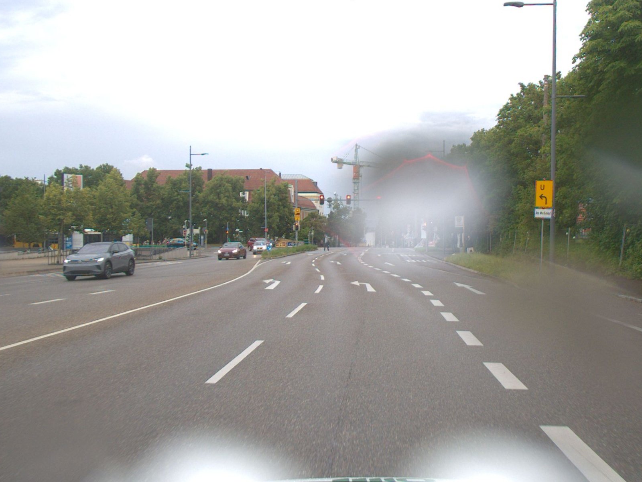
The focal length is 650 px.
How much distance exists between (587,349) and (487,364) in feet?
7.71

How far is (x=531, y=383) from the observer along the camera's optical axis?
7262 mm

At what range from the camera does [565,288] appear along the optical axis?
20.7 m

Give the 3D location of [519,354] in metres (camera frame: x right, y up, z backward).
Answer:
(2.83, -1.55, -9.15)

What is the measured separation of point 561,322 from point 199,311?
751 cm

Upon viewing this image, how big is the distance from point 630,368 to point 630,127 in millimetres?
18992

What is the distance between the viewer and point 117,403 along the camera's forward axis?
20.6 feet

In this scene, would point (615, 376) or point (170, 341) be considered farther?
point (170, 341)

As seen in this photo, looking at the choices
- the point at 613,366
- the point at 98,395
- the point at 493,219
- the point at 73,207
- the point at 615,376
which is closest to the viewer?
the point at 98,395

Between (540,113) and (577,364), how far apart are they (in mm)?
42732

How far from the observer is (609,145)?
25647 millimetres

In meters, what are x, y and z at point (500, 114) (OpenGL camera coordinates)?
(13.85, 9.25, -49.24)

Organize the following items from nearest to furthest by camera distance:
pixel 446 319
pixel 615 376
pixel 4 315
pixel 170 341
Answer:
pixel 615 376
pixel 170 341
pixel 446 319
pixel 4 315

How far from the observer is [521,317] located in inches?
538

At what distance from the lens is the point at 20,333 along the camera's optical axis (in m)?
10.9

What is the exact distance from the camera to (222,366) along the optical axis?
8.11m

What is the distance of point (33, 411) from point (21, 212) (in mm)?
61023

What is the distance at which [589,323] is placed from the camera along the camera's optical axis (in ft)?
42.4

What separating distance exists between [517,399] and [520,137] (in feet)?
140

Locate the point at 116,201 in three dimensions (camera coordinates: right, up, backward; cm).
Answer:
(-1493, 279, -4799)

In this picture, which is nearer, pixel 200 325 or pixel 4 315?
pixel 200 325

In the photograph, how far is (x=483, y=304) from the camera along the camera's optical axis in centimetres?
1621

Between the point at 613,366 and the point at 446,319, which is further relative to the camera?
the point at 446,319
